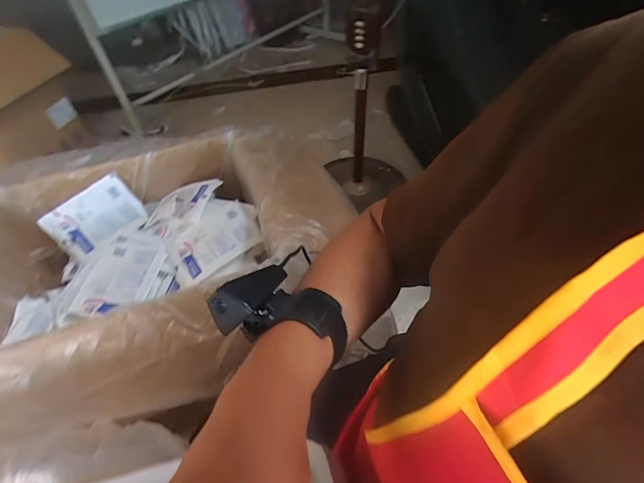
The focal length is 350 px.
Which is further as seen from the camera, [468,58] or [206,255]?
[468,58]

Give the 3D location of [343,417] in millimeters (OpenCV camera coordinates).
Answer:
(34, 276, 551)

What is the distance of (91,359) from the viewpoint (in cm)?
51.9

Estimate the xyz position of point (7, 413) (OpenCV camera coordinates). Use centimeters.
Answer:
(-43.2, 23.6, 48.3)

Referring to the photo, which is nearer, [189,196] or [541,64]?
[541,64]

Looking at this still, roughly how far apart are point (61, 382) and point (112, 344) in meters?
0.08

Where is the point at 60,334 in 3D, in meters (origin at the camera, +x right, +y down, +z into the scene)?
(-0.385, 0.137, 0.517)

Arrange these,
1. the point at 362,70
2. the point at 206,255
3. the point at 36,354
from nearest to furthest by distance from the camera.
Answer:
the point at 36,354, the point at 206,255, the point at 362,70

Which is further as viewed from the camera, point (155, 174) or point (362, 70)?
point (362, 70)

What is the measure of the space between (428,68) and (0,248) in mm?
1103

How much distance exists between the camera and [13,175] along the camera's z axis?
788 millimetres

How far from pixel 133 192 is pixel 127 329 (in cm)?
46.2

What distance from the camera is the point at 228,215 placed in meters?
0.75

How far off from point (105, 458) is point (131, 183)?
25.21 inches

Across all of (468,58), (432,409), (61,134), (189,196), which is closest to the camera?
(432,409)

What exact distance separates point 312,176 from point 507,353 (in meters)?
0.70

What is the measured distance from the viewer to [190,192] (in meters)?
0.86

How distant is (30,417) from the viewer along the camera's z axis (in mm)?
493

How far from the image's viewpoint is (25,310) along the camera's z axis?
74.3cm

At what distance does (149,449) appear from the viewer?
0.42m

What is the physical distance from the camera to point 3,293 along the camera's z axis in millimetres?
710

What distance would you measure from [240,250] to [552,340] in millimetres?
620

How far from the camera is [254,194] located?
75.8cm
